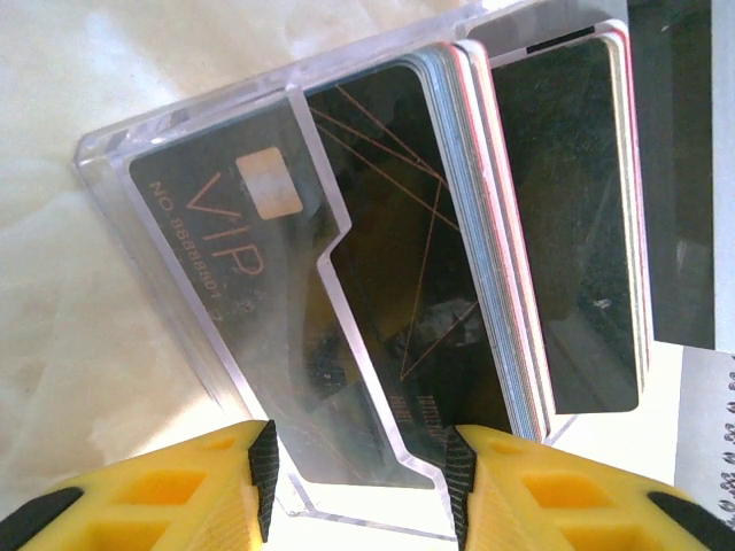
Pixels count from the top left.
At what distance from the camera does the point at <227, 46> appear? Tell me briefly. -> Close to 10.0 cm.
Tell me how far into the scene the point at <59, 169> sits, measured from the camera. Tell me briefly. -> Close to 8.0 cm.
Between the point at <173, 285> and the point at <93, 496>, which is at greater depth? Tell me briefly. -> the point at <173, 285>
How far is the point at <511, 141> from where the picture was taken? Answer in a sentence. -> It's 8.8 cm away.
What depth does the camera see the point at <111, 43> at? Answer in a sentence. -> It's 8.4 cm away.
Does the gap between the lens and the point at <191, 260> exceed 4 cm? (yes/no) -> Yes.
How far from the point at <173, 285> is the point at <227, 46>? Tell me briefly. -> Roughly 5.4 cm.
